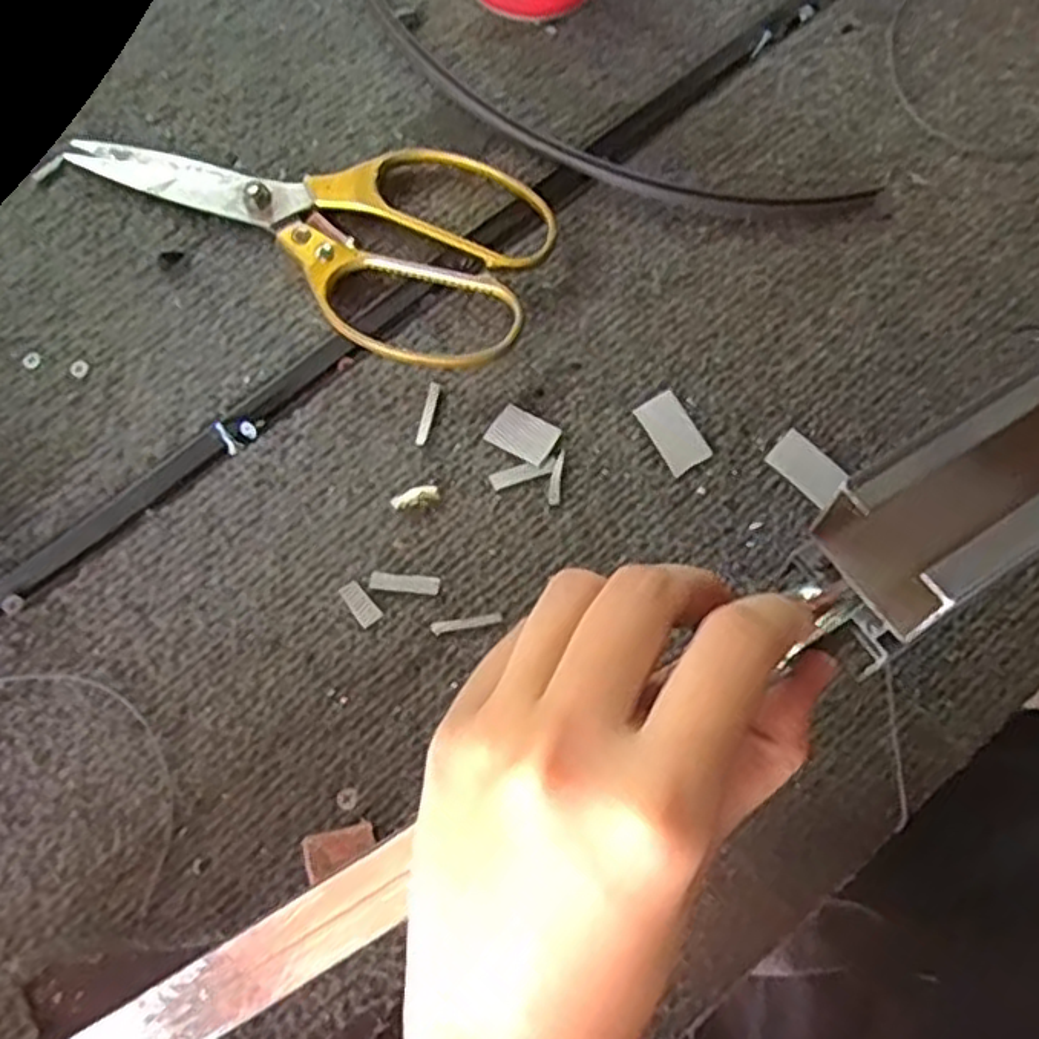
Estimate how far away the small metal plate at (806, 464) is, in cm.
33.8
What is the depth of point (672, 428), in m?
0.339
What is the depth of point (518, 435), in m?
0.337
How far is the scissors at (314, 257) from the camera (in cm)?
35.5
